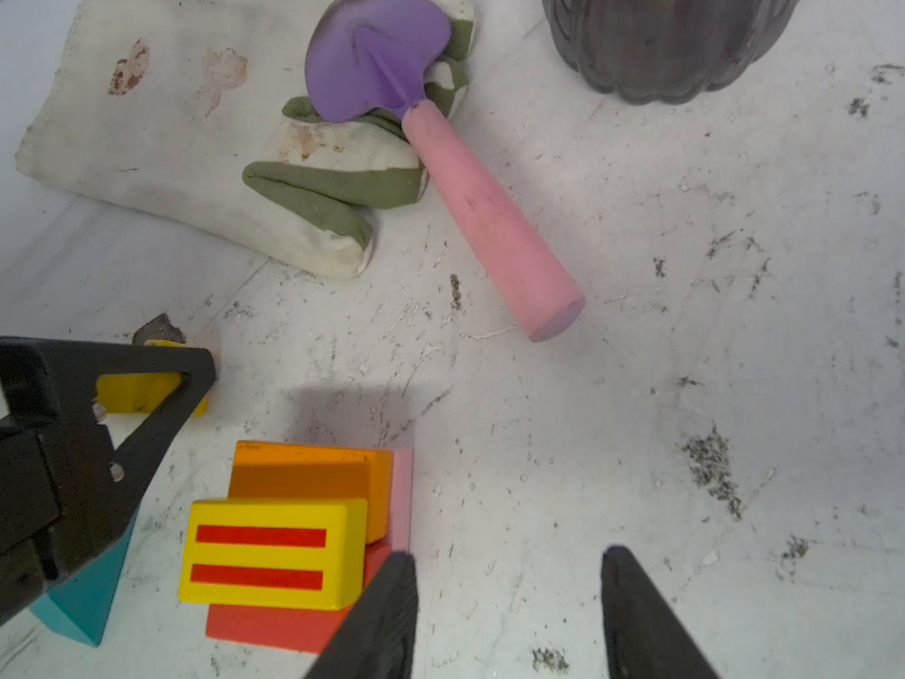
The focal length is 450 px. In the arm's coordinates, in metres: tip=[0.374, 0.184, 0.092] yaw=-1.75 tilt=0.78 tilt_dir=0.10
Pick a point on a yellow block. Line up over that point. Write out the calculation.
Yellow block: at (274, 553)
Spot straight below the gripper: (553, 517)
Gap right in the picture ≈ -0.080 m
Gap up in the picture ≈ -0.005 m
Picture right, in the arm's axes = (cos(yaw), sin(yaw)) = (cos(-1.75), sin(-1.75)) = (-0.178, -0.984)
Picture up, in the arm's axes = (-sin(yaw), cos(yaw)) = (0.984, -0.178)
Move = gap right * picture right + gap up * picture up = -0.080 * (-0.178, -0.984) + (-0.005) * (0.984, -0.178) = (0.009, 0.080) m
New position = tip + move = (0.374, 0.184) + (0.009, 0.080) = (0.383, 0.264) m
Length of the move = sqrt(0.009^2 + 0.080^2) = 0.081 m
Lined up before the move (within 0.02 m)? 0.081 >= 0.02, so no
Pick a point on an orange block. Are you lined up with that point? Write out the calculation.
Orange block: at (274, 470)
Spot straight below the gripper: (553, 517)
Gap right in the picture ≈ -0.095 m
Gap up in the picture ≈ 0.016 m
Picture right, in the arm's axes = (cos(yaw), sin(yaw)) = (cos(-1.75), sin(-1.75)) = (-0.178, -0.984)
Picture up, in the arm's axes = (-sin(yaw), cos(yaw)) = (0.984, -0.178)
Move = gap right * picture right + gap up * picture up = -0.095 * (-0.178, -0.984) + 0.016 * (0.984, -0.178) = (0.033, 0.091) m
New position = tip + move = (0.374, 0.184) + (0.033, 0.091) = (0.407, 0.275) m
Length of the move = sqrt(0.033^2 + 0.091^2) = 0.097 m
Lined up (within 0.02 m)? 0.097 >= 0.02, so no
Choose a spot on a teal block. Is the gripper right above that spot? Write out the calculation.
Teal block: at (74, 608)
Spot straight below the gripper: (553, 517)
Gap right in the picture ≈ -0.193 m
Gap up in the picture ≈ -0.034 m
Picture right, in the arm's axes = (cos(yaw), sin(yaw)) = (cos(-1.75), sin(-1.75)) = (-0.178, -0.984)
Picture up, in the arm's axes = (-sin(yaw), cos(yaw)) = (0.984, -0.178)
Move = gap right * picture right + gap up * picture up = -0.193 * (-0.178, -0.984) + (-0.034) * (0.984, -0.178) = (0.001, 0.196) m
New position = tip + move = (0.374, 0.184) + (0.001, 0.196) = (0.375, 0.380) m
Length of the move = sqrt(0.001^2 + 0.196^2) = 0.196 m
Lined up (within 0.02 m)? 0.196 >= 0.02, so no
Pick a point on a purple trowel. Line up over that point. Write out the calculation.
Purple trowel: at (380, 36)
Spot straight below the gripper: (553, 517)
Gap right in the picture ≈ -0.063 m
Gap up in the picture ≈ 0.188 m
Picture right, in the arm's axes = (cos(yaw), sin(yaw)) = (cos(-1.75), sin(-1.75)) = (-0.178, -0.984)
Picture up, in the arm's axes = (-sin(yaw), cos(yaw)) = (0.984, -0.178)
Move = gap right * picture right + gap up * picture up = -0.063 * (-0.178, -0.984) + 0.188 * (0.984, -0.178) = (0.196, 0.029) m
New position = tip + move = (0.374, 0.184) + (0.196, 0.029) = (0.570, 0.213) m
Length of the move = sqrt(0.196^2 + 0.029^2) = 0.198 m
Lined up before the move (within 0.02 m)? 0.198 >= 0.02, so no
